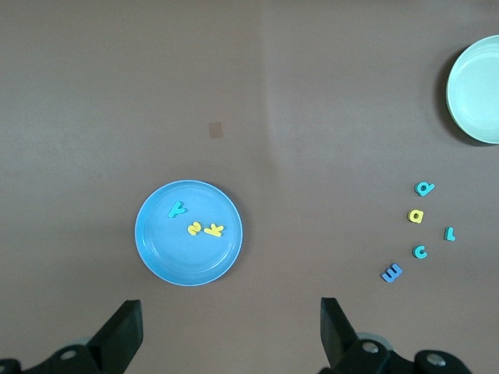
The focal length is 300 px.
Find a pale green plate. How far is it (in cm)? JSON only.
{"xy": [476, 90], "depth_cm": 56.6}
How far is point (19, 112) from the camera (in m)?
0.557
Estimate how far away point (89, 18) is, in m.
0.547
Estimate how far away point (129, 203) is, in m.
0.574
